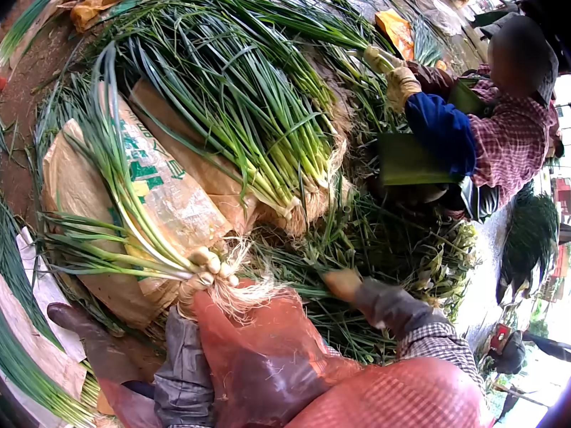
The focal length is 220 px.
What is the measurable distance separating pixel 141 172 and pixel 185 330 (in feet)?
1.036

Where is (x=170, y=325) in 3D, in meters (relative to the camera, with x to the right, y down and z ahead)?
(-0.185, 0.183, 0.289)

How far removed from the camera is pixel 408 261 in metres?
0.612

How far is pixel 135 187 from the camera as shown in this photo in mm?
361

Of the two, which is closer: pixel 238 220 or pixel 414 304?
pixel 414 304

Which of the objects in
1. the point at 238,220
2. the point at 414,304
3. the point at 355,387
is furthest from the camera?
the point at 238,220

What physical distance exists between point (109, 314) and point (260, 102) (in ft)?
2.466

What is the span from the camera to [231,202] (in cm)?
51.4

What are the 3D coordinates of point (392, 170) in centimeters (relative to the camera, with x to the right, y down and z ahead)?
(27.9, -11.3, 51.4)

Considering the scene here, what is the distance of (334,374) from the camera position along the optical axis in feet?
0.810

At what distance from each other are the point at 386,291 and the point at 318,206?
276 mm

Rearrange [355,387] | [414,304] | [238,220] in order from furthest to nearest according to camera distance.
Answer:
[238,220] > [414,304] > [355,387]

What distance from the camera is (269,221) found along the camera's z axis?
0.616 m

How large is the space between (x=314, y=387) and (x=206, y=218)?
38.1 cm

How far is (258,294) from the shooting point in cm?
34.0

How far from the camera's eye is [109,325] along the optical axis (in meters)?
0.447

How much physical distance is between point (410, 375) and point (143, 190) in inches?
20.37

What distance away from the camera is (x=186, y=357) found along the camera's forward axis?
0.264m

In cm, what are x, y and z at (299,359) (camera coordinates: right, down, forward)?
(1.8, 16.9, 21.5)

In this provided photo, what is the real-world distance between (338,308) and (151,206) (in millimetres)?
591

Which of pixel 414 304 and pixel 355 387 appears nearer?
pixel 355 387

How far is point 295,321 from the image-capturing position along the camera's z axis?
31.1 centimetres
